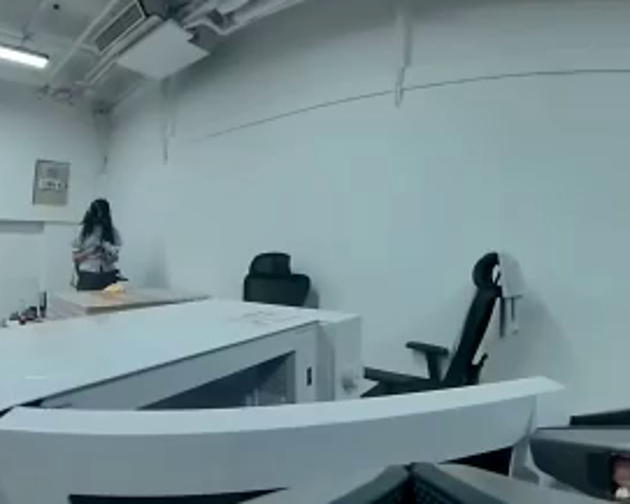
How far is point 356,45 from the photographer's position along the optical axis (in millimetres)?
2234

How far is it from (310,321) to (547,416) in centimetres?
31.9

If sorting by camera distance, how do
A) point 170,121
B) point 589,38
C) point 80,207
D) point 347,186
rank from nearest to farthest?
point 589,38 < point 347,186 < point 170,121 < point 80,207

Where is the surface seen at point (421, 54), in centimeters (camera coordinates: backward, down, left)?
(-194.7, -121.3, -59.1)

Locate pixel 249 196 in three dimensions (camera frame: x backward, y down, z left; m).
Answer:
(-2.763, -0.429, 0.502)

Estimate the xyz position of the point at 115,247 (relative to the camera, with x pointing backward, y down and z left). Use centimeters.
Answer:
(-322.9, -7.4, 186.7)

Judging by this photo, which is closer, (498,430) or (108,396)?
(498,430)

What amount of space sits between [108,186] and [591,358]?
5.276 meters

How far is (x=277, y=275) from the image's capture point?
226.7 cm

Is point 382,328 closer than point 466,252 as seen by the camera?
No

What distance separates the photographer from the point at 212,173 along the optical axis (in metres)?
3.078

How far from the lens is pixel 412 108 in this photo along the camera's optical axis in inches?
77.38

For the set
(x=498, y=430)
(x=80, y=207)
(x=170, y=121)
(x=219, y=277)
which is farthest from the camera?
(x=80, y=207)

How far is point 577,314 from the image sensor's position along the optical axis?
4.455ft

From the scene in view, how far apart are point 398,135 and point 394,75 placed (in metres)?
0.408

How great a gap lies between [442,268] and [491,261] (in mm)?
534

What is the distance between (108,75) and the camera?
385.8 centimetres

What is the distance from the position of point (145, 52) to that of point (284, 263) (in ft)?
7.695

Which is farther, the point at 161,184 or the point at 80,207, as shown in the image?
the point at 80,207

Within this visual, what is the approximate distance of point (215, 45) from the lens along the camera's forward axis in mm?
2992

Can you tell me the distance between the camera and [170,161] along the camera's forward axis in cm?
352.4

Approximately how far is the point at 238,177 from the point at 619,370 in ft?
9.409

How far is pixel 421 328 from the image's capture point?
1867mm
